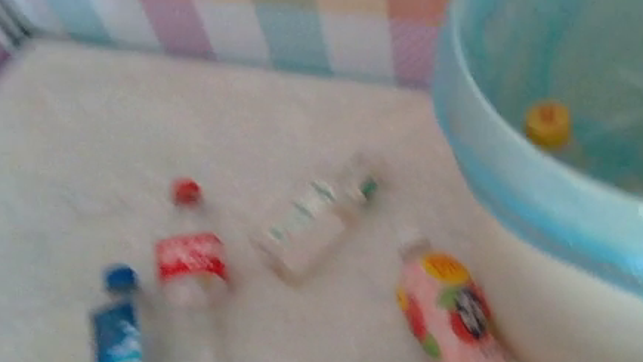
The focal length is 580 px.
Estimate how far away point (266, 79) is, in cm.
74.8
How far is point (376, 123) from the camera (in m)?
0.684
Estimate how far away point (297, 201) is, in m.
0.562
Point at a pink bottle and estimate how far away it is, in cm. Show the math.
Pixel: (442, 302)
Opposite edges: (429, 354), (488, 328)
Apparent span = √((488 - 429)² + (354 - 328)²) = 64 px
Physical span ≈ 5.5 cm
Depth = focal length × physical span / apparent span = 580 × 5.5 / 64 = 49.8 cm
